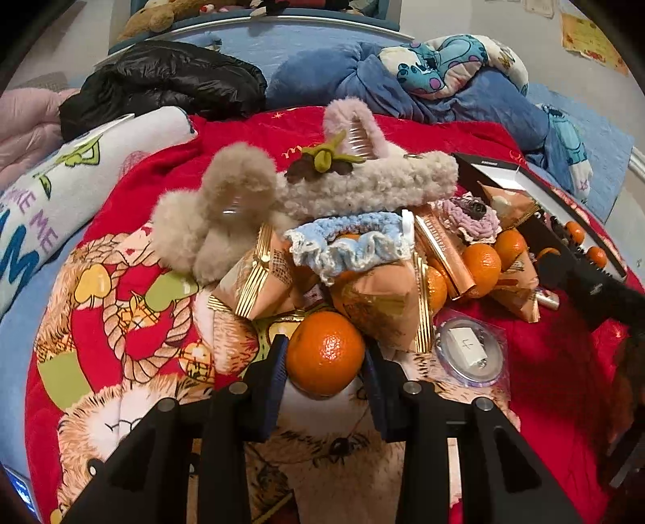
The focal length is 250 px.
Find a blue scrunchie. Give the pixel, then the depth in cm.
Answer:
[351,244], 9.3 cm

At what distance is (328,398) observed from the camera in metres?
0.111

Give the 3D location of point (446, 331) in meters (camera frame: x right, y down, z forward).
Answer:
(0.079, 0.035, 0.142)

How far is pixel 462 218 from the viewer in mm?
162

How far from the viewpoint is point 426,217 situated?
5.64 inches

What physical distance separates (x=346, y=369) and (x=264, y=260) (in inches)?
2.54

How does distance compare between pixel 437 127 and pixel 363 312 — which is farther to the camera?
pixel 437 127

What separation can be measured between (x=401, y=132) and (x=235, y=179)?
48.4 cm

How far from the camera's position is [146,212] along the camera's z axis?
0.631 feet

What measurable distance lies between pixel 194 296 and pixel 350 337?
0.327 ft

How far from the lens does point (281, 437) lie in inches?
3.65

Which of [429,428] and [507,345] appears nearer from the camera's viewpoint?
[429,428]

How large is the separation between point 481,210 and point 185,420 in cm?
22.6

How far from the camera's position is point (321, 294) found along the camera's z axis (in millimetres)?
136

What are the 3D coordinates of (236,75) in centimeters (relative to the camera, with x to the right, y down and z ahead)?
(-22.7, -52.6, 45.6)

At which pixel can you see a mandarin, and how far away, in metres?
[325,352], 0.098 metres

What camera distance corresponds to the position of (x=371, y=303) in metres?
0.092

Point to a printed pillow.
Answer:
[61,202]

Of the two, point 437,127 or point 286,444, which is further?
point 437,127

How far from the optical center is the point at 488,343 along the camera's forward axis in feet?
0.442
